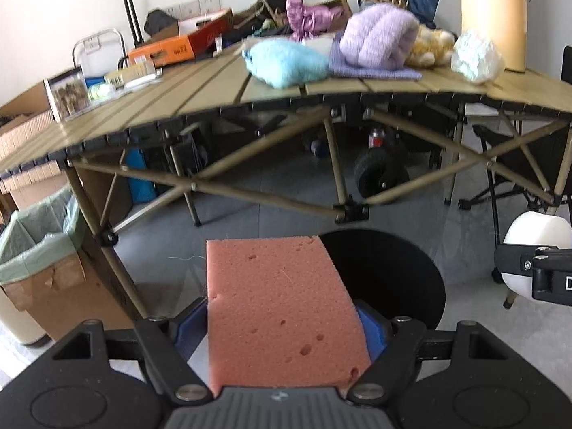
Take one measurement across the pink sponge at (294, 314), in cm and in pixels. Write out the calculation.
Actual span ≈ 6.5 cm
Edge pixels: (208, 317), (356, 312)
Span in pixels = sqrt((356 - 208)^2 + (317 - 312)^2) = 148 px
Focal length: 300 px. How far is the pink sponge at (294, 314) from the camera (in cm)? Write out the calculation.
Distance = focal length * actual span / span in pixels = 300 * 6.5 / 148 = 13.2 cm
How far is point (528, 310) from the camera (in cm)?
53.6
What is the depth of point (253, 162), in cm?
127.4
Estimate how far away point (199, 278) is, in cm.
78.2
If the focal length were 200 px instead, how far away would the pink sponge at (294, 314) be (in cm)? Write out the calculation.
Distance = focal length * actual span / span in pixels = 200 * 6.5 / 148 = 8.8 cm
